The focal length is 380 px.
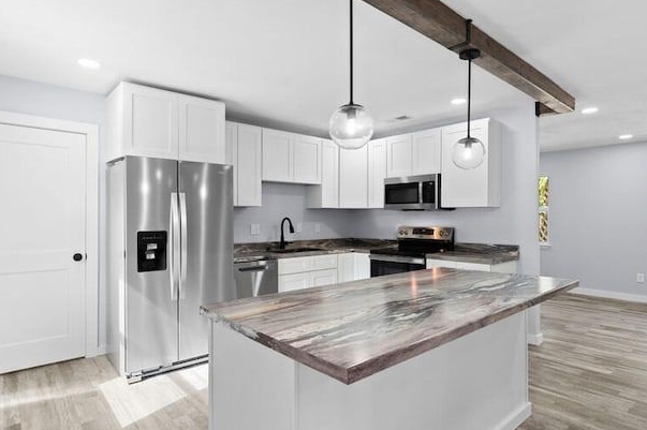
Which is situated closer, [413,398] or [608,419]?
[413,398]

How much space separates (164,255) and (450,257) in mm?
2731

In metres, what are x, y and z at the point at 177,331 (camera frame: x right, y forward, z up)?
(-1.25, 3.27, -1.00)

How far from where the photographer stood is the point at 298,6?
212cm

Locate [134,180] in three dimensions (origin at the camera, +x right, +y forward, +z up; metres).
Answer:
(-1.51, 3.07, 0.27)

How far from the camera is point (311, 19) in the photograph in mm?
2266

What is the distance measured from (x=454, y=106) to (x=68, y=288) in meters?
4.14

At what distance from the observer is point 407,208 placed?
4648mm

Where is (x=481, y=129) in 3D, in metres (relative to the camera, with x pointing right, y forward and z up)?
(1.64, 4.02, 0.89)

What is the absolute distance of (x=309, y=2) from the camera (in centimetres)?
208

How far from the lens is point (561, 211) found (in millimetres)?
6545

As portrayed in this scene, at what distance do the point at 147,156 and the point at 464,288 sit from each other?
2.71 m

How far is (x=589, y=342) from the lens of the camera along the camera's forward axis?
4.01m

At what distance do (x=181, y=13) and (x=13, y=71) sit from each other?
1.86 meters

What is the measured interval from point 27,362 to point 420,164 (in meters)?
4.31

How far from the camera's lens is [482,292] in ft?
6.68

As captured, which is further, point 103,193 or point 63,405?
point 103,193

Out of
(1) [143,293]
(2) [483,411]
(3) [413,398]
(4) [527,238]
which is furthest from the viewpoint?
(4) [527,238]

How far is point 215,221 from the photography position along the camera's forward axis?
3.47m

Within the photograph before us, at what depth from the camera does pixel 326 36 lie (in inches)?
97.7

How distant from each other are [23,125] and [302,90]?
239 cm

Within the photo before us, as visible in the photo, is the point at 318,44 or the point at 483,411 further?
the point at 318,44

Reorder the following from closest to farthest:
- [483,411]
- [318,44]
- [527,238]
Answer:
[483,411]
[318,44]
[527,238]
